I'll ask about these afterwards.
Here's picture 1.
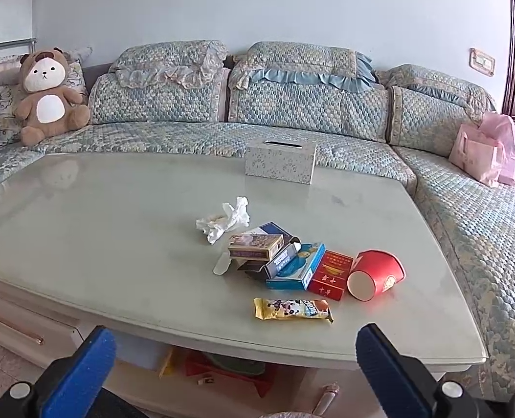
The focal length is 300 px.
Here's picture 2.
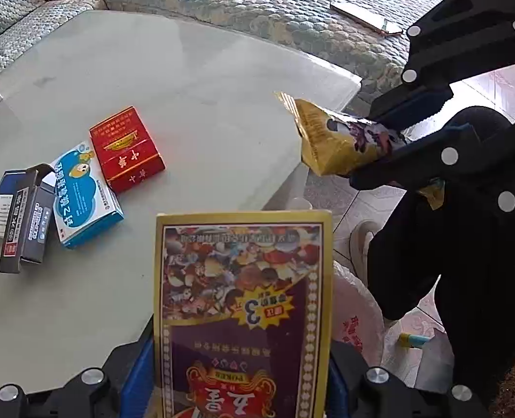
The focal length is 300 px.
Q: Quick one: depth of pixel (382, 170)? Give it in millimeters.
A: About 119 millimeters
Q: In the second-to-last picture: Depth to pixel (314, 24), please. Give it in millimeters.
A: About 1706 millimeters
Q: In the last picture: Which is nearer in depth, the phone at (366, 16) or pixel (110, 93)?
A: Pixel (110, 93)
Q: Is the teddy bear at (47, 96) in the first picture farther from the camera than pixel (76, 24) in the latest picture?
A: Yep
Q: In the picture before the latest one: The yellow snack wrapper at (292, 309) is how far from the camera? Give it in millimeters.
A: About 387 millimeters
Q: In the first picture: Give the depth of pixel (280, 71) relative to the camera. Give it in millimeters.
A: About 1634 millimeters
